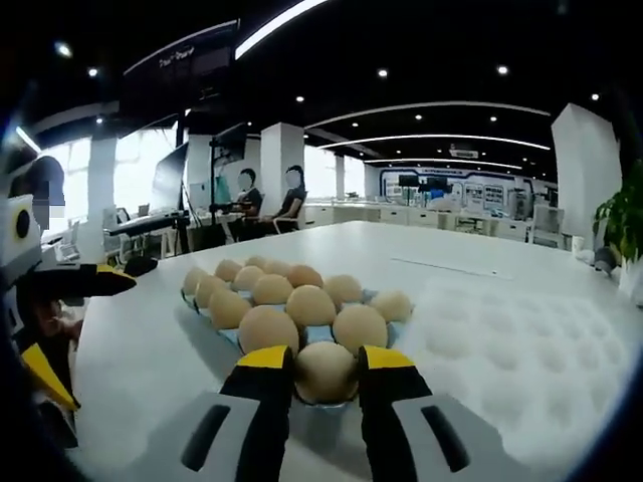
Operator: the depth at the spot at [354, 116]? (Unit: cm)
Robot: roughly 419.7 cm
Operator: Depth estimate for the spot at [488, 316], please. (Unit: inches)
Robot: roughly 6.1 in
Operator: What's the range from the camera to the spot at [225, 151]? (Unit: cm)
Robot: roughly 160.8 cm
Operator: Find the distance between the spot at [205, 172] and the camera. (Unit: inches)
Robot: roughly 162.2 in
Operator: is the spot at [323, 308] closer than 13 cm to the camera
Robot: no
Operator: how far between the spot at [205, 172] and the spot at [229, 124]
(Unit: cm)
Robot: roughly 126.9 cm
